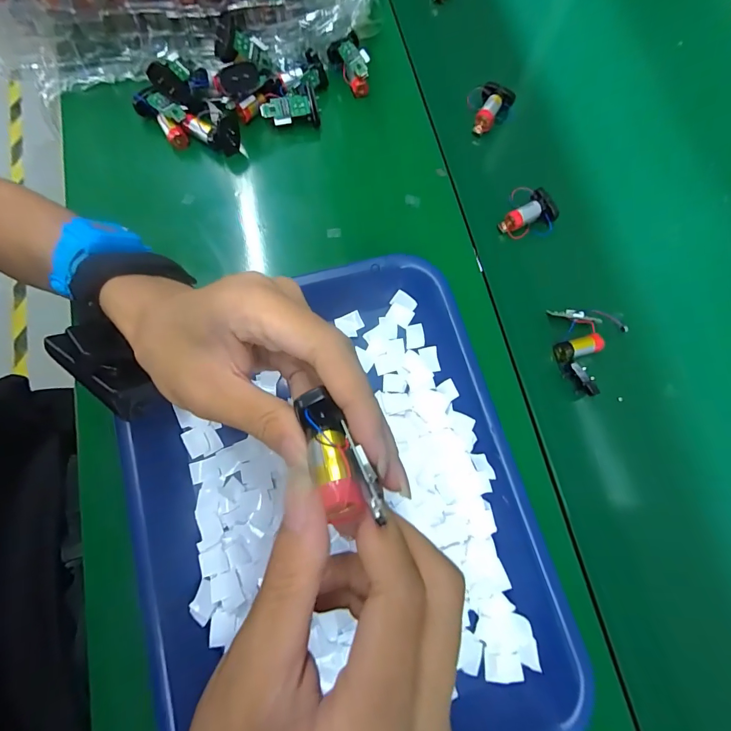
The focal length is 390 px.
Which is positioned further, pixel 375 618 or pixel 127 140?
pixel 127 140

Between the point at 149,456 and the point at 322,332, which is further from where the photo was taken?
the point at 149,456

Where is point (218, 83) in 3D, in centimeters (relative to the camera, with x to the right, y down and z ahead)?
(-13.6, -26.0, 35.6)

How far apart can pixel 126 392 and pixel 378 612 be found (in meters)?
0.191

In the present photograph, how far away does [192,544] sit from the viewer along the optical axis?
265 millimetres

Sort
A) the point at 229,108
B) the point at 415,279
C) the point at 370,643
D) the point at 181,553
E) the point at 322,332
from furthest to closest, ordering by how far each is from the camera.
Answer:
the point at 229,108 → the point at 415,279 → the point at 181,553 → the point at 322,332 → the point at 370,643

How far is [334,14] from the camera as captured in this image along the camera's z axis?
1.116ft

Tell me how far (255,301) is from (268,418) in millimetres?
47

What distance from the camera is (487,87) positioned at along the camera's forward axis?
38.4cm

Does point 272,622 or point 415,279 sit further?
point 415,279

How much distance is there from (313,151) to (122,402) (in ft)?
1.564

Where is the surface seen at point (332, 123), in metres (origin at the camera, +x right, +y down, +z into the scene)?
(-0.044, -0.326, 0.520)

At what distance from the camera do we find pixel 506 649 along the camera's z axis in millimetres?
264

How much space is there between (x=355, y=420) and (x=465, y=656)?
0.230 metres

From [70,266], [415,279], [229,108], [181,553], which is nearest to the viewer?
[70,266]

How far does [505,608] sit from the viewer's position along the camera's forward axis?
0.269 meters

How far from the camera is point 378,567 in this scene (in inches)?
4.68

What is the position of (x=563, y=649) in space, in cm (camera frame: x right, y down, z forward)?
(12.5, 18.0, 24.4)

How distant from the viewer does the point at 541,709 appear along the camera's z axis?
23.9 cm

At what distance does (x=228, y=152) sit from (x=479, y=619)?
0.434 m

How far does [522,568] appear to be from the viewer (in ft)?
0.861

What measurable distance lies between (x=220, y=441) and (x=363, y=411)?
7.43 inches

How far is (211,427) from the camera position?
0.288 metres
